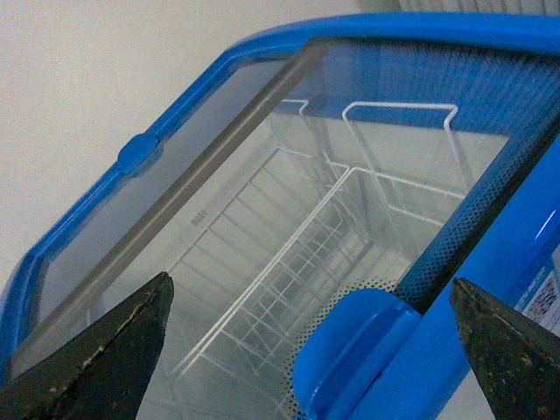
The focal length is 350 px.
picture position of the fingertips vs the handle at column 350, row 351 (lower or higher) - higher
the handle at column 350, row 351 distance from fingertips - 3 inches
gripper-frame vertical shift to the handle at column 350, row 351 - down by 3 inches
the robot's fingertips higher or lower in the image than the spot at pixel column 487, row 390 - higher
